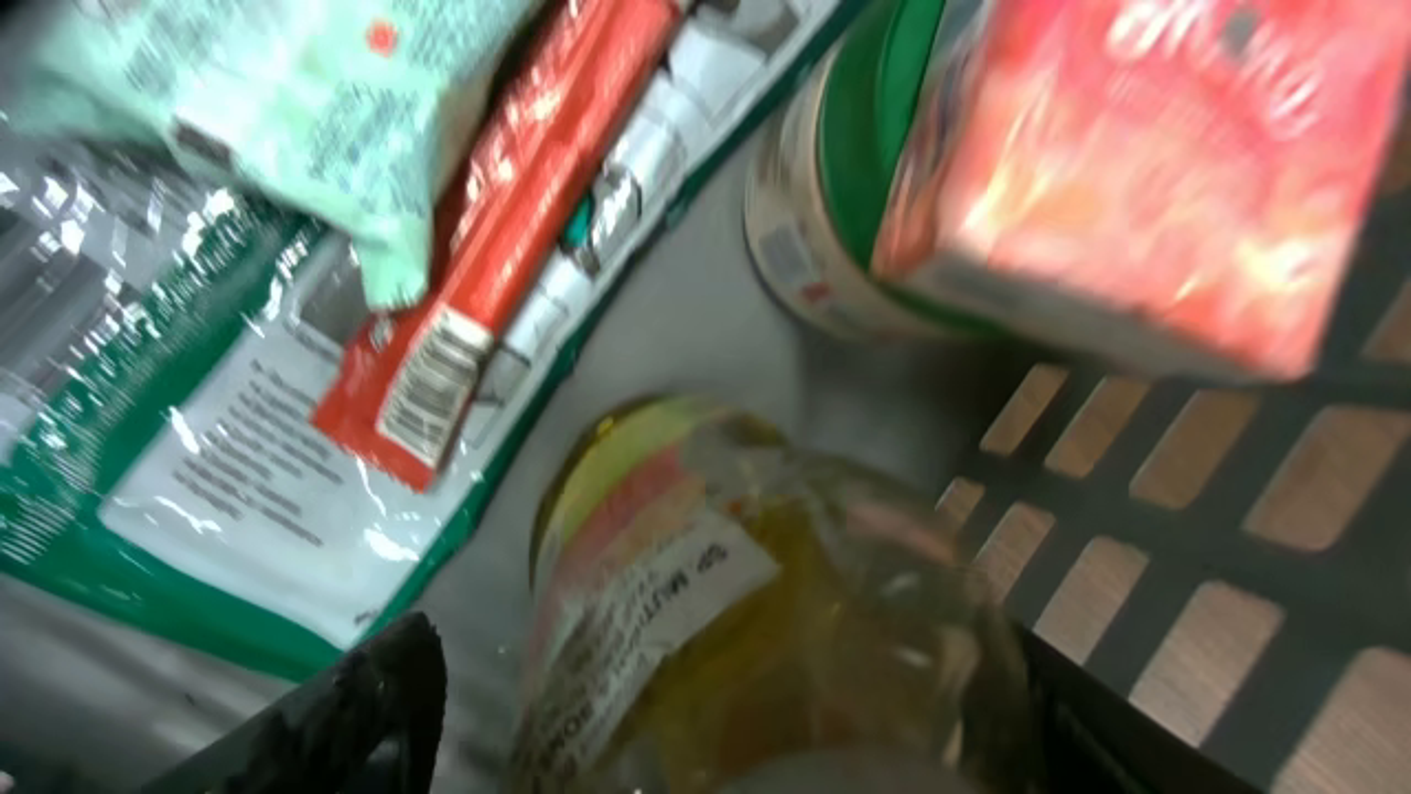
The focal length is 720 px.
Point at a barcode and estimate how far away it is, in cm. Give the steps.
Pixel: (433, 387)
Endpoints: (404, 447), (468, 318)
Apparent size = sqrt((468 - 404)**2 + (447 - 318)**2) = 144 px
Physical size ~ 3.2 cm
Depth = focal length * physical size / apparent size = 720 * 3.2 / 144 = 16.0 cm
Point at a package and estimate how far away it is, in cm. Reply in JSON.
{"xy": [1134, 184], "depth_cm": 8.2}
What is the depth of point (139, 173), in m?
0.151
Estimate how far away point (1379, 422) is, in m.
0.111
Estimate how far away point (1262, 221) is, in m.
0.084
